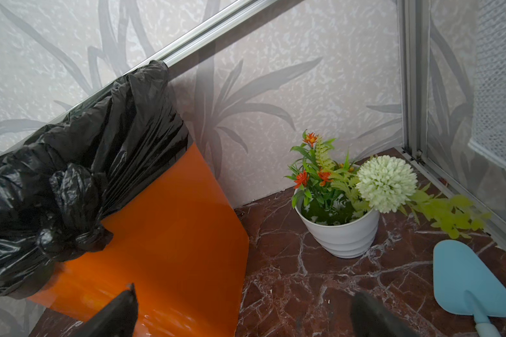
Nudging the light-blue plastic trowel at x=469, y=290 sideways with fingers on its left side in the camera's view: away from the gripper or toward the gripper? Away from the gripper.
Where should a robot be, right or left of the black bag at x=22, y=215, to pull it away from the side edge of the picture it's nearest? Right.
Judging by the camera image, is 'the gripper is not to the left of the light-blue plastic trowel at x=469, y=290' true or false? False.
